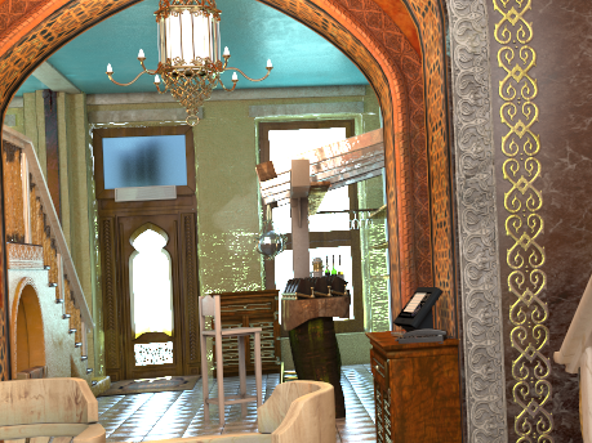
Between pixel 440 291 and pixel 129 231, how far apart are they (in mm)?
11312

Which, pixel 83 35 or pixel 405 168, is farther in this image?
pixel 83 35

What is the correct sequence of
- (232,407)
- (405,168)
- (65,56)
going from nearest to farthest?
1. (405,168)
2. (232,407)
3. (65,56)

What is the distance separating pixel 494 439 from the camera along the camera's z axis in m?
6.41

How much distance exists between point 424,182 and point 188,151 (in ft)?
27.7

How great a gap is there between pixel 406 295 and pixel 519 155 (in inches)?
128

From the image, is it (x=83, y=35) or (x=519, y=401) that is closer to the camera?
(x=519, y=401)

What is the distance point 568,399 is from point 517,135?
165 centimetres

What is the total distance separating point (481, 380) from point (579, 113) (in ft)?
5.70

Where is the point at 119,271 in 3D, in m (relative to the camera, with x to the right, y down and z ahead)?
(-2.65, 0.78, 17.69)

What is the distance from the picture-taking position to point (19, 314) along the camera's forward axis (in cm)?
1213

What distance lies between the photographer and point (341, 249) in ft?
57.9

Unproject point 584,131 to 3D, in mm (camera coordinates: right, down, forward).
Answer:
(1770, -555, 6603)

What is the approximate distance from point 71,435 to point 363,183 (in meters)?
13.7

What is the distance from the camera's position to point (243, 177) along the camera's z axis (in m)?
17.6

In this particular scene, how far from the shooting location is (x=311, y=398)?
2.99 m

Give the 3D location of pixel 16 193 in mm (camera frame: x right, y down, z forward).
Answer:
(-2789, -272, 11813)

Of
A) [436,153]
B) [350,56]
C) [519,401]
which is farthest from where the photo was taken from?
[350,56]

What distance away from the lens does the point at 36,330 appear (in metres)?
12.2

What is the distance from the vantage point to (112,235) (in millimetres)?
17645

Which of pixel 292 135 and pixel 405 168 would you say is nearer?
pixel 405 168

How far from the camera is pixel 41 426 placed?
426 cm

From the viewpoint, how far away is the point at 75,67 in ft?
50.6
